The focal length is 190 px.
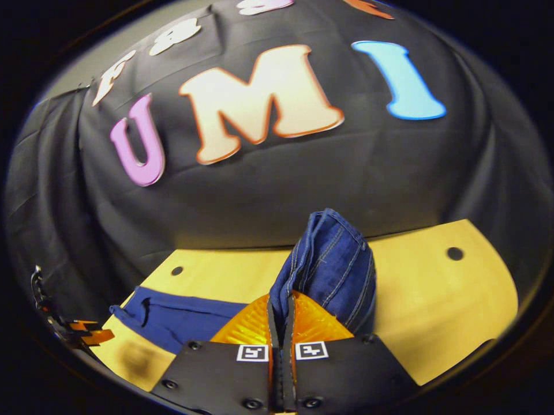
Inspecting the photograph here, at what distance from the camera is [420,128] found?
0.250 meters

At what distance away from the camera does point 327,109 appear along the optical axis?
0.907 feet

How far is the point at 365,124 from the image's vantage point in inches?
10.90

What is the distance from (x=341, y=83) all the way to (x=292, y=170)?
0.218 meters

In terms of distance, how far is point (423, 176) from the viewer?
11.67 inches

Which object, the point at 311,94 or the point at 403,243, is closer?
the point at 311,94

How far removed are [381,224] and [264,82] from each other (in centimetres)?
42.2

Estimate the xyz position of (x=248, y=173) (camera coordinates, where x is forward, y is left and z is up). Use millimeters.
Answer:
(360, 57, 78)

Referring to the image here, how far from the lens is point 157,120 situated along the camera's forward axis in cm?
33.2

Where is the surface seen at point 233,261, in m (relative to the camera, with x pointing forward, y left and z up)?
(0.513, 0.129, -0.179)

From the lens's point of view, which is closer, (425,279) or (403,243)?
(425,279)

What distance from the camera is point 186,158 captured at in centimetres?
36.6

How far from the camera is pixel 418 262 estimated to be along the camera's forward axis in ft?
1.025

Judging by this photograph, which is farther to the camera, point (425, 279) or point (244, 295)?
point (244, 295)

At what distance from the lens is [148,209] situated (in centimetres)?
45.9

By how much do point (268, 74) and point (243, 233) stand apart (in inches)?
15.96

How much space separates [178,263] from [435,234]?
0.826 metres

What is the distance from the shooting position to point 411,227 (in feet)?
1.269

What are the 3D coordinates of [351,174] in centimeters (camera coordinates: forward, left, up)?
(32.7, -14.2, 7.2)

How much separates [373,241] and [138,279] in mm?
1049

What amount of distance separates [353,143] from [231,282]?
453 mm
